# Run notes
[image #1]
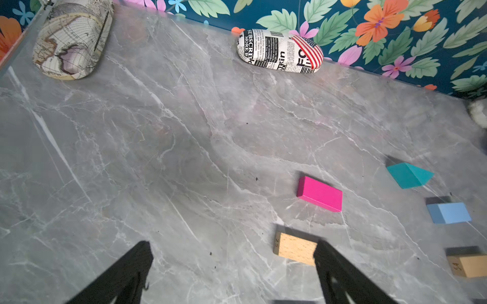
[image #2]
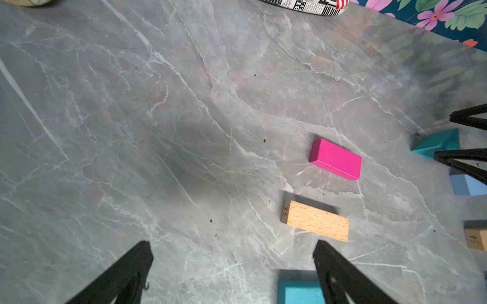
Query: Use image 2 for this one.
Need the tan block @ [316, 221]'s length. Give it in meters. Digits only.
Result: 0.08
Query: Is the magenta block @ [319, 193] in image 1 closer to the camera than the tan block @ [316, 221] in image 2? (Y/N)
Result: N
